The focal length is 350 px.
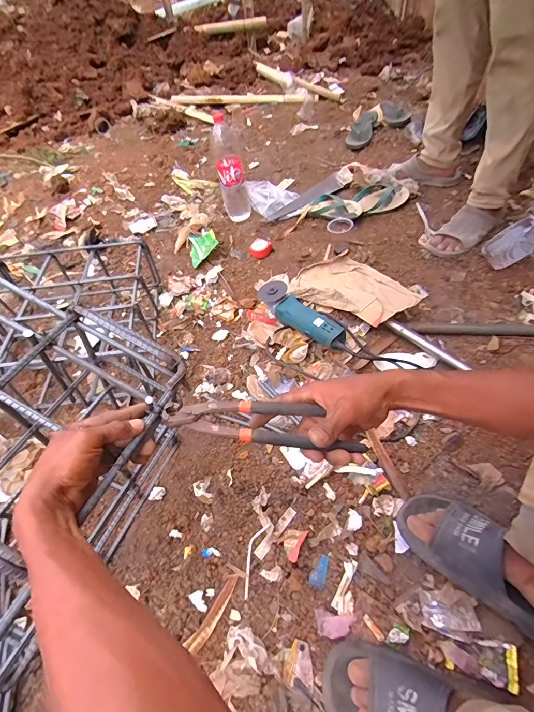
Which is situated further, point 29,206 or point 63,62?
point 63,62

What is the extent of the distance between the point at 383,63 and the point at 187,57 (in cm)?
113.5

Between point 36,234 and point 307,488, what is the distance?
1254 millimetres

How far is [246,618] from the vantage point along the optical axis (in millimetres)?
533

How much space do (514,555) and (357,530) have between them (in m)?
0.215

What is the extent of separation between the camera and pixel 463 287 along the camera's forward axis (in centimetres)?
91.0

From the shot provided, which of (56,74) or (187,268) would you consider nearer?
(187,268)

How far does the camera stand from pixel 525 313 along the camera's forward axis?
83.5cm

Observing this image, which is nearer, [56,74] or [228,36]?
[56,74]

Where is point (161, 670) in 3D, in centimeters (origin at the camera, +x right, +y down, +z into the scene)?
(-6.1, 18.3, 20.1)

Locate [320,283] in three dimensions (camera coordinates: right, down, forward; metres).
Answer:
(0.143, -0.192, 0.924)

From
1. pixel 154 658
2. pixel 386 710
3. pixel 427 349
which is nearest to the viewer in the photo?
pixel 154 658

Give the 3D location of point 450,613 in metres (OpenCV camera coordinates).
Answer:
(0.265, 0.372, 0.500)

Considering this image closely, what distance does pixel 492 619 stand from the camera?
0.499 m

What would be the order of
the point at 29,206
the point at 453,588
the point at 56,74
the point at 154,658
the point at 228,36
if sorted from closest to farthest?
the point at 154,658 < the point at 453,588 < the point at 29,206 < the point at 56,74 < the point at 228,36

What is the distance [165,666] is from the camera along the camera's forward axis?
8.09 inches

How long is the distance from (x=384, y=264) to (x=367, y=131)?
75.5 cm

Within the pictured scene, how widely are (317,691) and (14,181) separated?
6.247 ft

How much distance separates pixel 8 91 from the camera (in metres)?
1.854

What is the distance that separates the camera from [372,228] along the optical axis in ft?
3.568

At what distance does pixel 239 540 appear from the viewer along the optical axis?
1.971 feet

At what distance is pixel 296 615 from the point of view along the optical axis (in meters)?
0.527

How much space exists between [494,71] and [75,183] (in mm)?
1433
